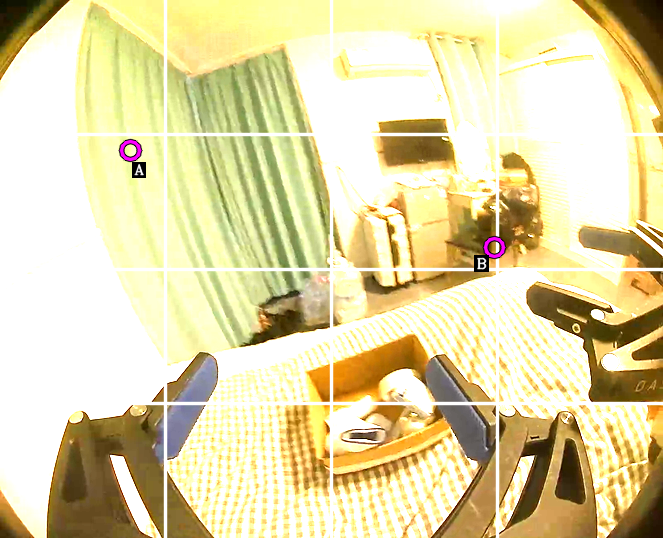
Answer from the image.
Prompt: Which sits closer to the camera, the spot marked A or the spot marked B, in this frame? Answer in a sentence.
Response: From the camera's viewpoint, the closer of the spot marked A and the spot marked B is the spot marked A.

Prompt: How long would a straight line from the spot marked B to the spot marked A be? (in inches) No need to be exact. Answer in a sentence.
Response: Measured point to point, the spot marked B and the spot marked A are 83 in apart.

